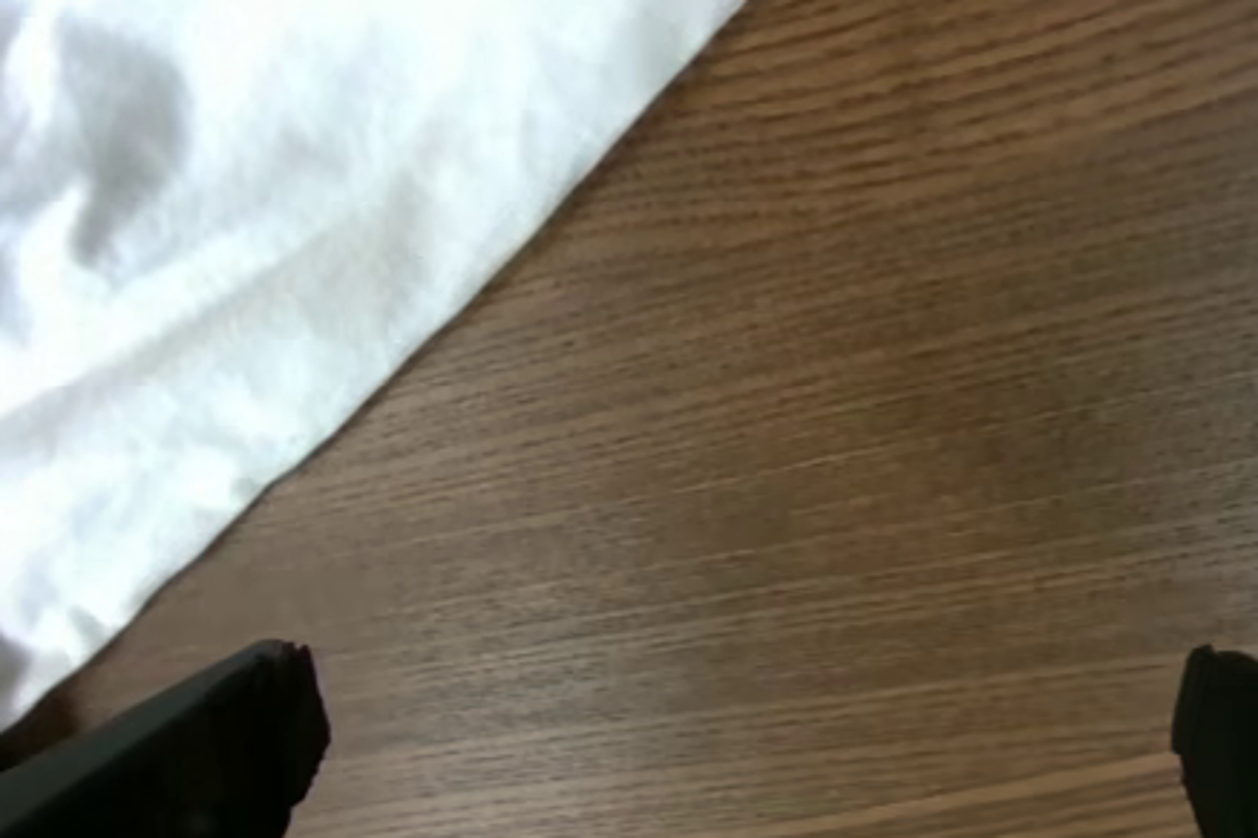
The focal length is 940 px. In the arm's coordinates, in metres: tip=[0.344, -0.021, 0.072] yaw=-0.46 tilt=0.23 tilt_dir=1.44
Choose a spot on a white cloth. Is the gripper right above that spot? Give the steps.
White cloth: pixel (249, 64)
Spot straight below the gripper: (785, 440)
Error right in the picture ≈ -0.100 m
Error up in the picture ≈ 0.070 m
Picture right, in the arm's axes = (cos(yaw), sin(yaw)) = (cos(-0.46), sin(-0.46)) = (0.896, -0.444)
Picture up, in the arm's axes = (-sin(yaw), cos(yaw)) = (0.444, 0.896)
Move = error right × picture right + error up × picture up = -0.100 × (0.896, -0.444) + 0.070 × (0.444, 0.896) = (-0.059, 0.107) m
New position = tip + move = (0.344, -0.021) + (-0.059, 0.107) = (0.285, 0.086) m
Length of the move = √((-0.059)² + 0.107²) = 0.122 m
Lined up (within 0.02 m)? 0.122 ≥ 0.02, so no
